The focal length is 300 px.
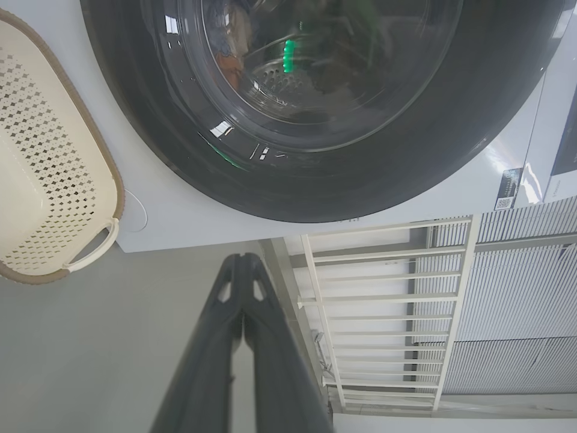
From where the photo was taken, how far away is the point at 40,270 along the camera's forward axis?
319 mm

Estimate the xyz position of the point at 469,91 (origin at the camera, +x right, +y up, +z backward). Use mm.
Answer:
(184, 127, -315)

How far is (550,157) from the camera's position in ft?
1.23

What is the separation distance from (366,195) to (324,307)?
166.3 centimetres

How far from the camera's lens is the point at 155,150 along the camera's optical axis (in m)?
0.35

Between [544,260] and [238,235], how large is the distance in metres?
1.77

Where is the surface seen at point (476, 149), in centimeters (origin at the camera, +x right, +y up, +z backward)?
(20.0, 7.1, -33.3)

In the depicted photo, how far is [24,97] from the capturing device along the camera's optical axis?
0.33 m

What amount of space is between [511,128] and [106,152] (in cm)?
51.8

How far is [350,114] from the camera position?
0.37 m

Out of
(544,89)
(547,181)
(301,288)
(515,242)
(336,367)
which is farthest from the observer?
(336,367)

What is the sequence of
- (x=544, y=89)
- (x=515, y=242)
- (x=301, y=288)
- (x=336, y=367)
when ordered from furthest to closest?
(x=336, y=367) > (x=301, y=288) > (x=515, y=242) > (x=544, y=89)

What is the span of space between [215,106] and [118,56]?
121mm

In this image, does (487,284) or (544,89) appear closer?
(544,89)

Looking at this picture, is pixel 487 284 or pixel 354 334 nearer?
pixel 487 284

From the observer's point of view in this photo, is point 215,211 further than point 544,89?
Yes

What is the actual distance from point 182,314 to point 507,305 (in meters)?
1.91

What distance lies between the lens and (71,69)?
0.33m

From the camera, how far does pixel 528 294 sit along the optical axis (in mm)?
1748

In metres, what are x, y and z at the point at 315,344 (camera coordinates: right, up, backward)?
(0.202, -0.969, -2.249)

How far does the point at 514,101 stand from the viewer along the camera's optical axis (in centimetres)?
30.1

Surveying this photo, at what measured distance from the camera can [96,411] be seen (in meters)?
0.46

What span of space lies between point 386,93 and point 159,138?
0.27 meters
